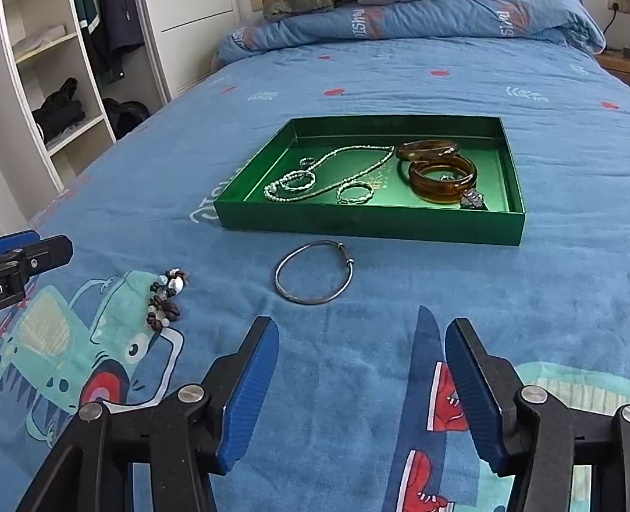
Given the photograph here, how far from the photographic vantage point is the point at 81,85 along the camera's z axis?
112.9cm

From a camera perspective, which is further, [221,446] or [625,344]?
[625,344]

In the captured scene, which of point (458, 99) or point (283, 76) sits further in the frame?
point (283, 76)

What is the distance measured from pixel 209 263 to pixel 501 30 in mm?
1263

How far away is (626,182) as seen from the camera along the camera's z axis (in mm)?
298

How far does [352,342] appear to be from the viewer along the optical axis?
0.249 metres

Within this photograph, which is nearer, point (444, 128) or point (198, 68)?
point (444, 128)

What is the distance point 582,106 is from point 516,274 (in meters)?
0.492

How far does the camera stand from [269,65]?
107.8 cm

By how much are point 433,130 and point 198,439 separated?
46.6 centimetres

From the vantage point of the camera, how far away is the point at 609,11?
100.3 cm

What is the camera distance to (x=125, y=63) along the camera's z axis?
54.06 inches

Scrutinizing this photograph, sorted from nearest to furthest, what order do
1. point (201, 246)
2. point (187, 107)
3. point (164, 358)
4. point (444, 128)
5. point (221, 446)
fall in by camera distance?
point (221, 446)
point (164, 358)
point (201, 246)
point (444, 128)
point (187, 107)

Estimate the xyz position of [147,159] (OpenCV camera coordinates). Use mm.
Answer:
(-334, -180, 633)

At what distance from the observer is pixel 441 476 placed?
0.553ft

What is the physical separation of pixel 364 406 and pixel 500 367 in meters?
0.145

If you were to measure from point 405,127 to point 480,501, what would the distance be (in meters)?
0.440

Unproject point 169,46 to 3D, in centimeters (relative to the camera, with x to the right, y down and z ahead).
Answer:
(-71.0, -93.9, 136.1)

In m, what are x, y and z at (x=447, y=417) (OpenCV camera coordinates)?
(0.078, 0.100, 0.193)

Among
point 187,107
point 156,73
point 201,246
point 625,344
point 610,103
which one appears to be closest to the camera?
point 625,344

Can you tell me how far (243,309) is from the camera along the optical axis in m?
0.297

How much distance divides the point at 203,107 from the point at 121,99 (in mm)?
1072

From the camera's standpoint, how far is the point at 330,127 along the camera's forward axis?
0.494 m
